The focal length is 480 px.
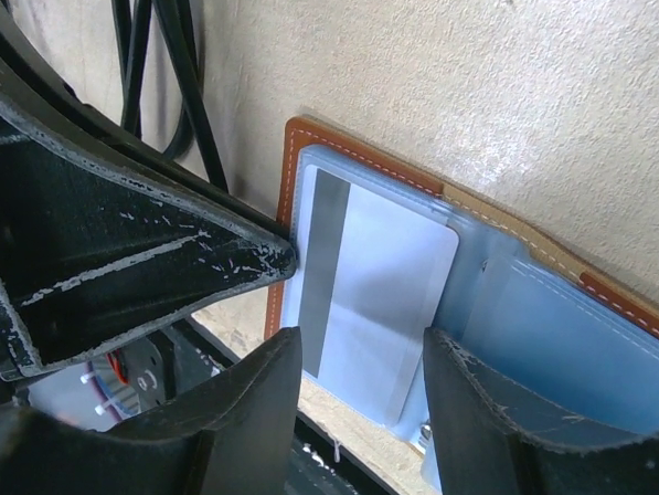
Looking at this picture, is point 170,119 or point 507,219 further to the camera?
point 170,119

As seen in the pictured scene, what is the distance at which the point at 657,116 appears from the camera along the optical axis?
3.61 inches

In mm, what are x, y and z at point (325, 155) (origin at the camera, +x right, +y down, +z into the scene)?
(-1, -29, 150)

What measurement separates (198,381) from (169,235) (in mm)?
170

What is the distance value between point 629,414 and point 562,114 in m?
0.070

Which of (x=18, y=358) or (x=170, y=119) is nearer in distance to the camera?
(x=18, y=358)

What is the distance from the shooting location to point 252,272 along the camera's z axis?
16.0cm

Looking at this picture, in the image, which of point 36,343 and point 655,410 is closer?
point 655,410

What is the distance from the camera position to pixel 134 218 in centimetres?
13.9

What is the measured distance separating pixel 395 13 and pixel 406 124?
0.092 feet

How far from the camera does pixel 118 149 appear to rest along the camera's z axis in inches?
5.52

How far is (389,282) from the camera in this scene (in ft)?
0.490

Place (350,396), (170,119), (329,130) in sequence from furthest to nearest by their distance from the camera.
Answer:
(170,119)
(350,396)
(329,130)

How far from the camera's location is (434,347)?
0.119 m

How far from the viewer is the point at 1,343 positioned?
0.127 meters

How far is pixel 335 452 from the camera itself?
0.220m

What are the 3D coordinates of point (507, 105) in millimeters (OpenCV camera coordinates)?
(42, -34, 112)

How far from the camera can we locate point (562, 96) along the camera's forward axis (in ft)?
0.337

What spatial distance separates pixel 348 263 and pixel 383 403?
2.17 inches

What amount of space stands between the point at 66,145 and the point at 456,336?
11.2 centimetres

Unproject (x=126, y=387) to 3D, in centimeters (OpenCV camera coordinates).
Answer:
(-15.9, 11.0, 38.5)

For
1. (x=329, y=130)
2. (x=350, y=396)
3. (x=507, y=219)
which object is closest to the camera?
(x=507, y=219)
